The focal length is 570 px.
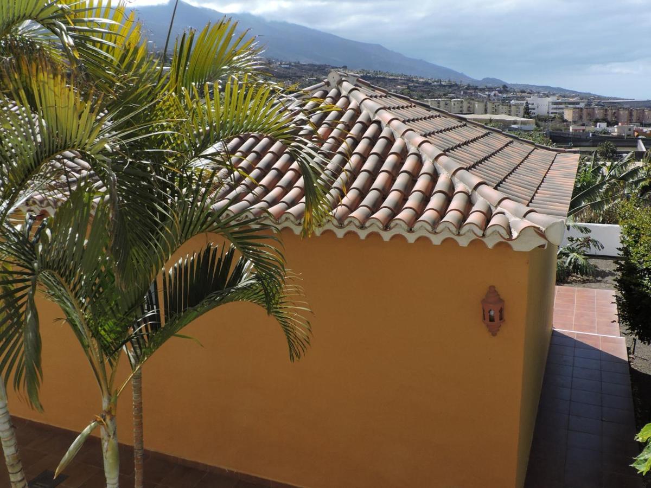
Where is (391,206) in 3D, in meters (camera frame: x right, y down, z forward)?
(0.67, -0.38, 5.78)

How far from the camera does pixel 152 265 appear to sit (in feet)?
14.3

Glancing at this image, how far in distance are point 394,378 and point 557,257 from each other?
51.6 ft

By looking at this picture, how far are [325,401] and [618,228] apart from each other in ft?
64.9

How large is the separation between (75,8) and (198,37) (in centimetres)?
95

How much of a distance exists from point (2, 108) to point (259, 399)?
513 cm

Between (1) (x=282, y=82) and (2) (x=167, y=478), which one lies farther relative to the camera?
(2) (x=167, y=478)

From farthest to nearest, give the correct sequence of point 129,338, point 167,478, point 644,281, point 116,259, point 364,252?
point 644,281 > point 167,478 > point 364,252 > point 129,338 > point 116,259

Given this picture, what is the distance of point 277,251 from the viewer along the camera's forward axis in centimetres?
492

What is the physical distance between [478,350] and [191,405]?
4119 mm

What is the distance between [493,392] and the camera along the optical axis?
6367 millimetres

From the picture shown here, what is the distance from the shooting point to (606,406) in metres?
9.66

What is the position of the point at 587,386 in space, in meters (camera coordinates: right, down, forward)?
(4.81, 2.62, 10.49)

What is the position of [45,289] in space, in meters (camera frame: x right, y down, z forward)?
(-2.31, 0.37, 4.71)

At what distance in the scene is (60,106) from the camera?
3387mm

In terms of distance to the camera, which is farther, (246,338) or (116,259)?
(246,338)

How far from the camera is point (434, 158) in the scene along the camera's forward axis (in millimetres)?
6637

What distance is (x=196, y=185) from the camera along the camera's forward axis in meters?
4.60

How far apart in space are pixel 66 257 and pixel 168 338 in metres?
1.09

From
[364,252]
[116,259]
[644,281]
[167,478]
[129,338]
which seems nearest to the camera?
[116,259]

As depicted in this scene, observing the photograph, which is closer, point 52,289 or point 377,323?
point 52,289

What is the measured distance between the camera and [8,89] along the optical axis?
11.8ft

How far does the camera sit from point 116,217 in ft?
11.9
